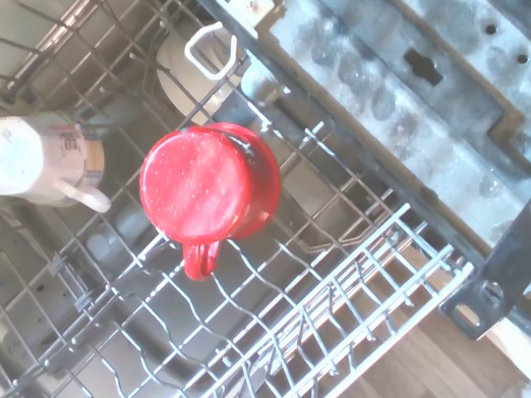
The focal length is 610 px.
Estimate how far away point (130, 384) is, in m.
0.555
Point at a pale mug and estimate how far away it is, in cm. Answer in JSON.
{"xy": [25, 159], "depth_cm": 45.6}
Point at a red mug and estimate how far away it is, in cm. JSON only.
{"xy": [208, 192], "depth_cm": 40.3}
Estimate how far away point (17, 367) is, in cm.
58.4
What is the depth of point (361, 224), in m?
0.513
